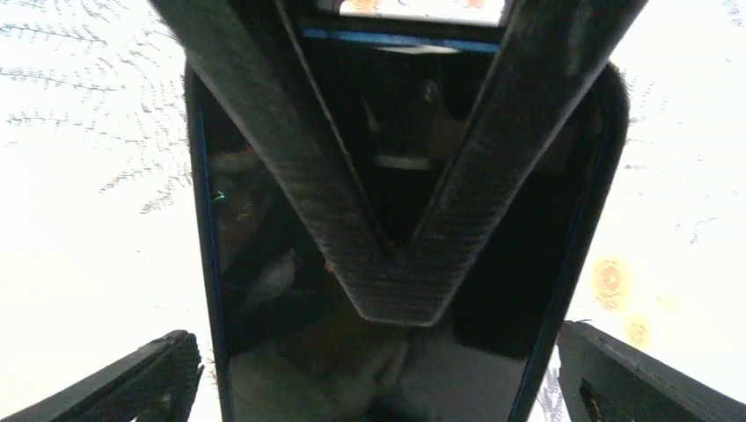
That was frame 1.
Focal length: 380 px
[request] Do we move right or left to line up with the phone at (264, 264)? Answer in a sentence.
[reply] It's left for the phone at (264, 264).
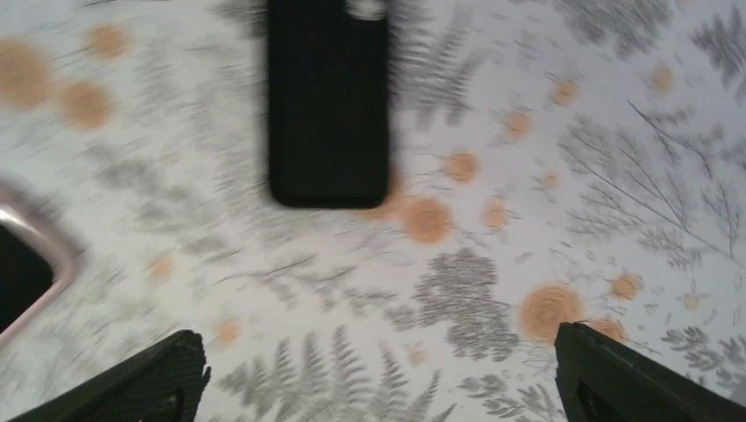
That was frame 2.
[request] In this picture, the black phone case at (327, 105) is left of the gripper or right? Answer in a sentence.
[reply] It's left for the black phone case at (327, 105).
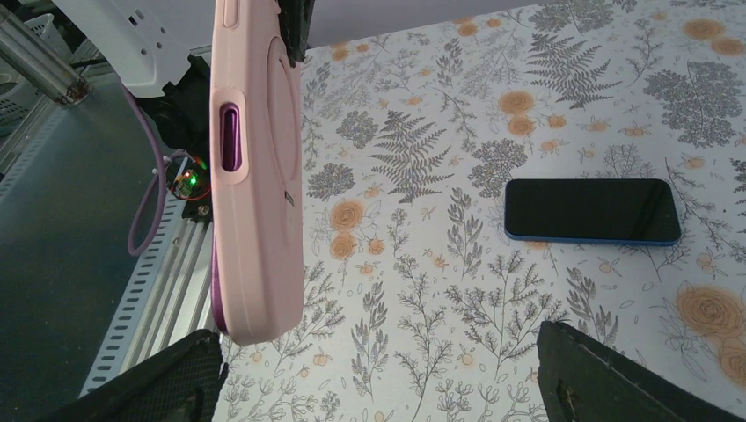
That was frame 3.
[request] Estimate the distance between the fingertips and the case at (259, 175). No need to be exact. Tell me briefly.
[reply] Approximately 5cm.
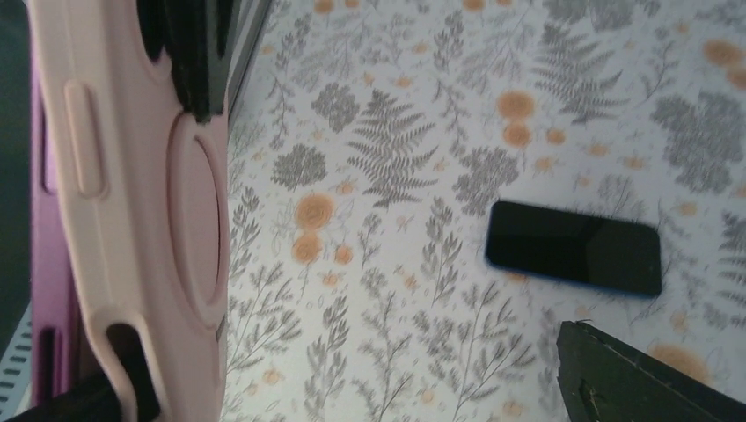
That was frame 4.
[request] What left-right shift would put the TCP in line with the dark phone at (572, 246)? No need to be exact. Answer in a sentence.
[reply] It comes to 17cm to the right.
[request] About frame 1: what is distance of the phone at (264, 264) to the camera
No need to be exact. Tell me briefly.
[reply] Approximately 9cm.
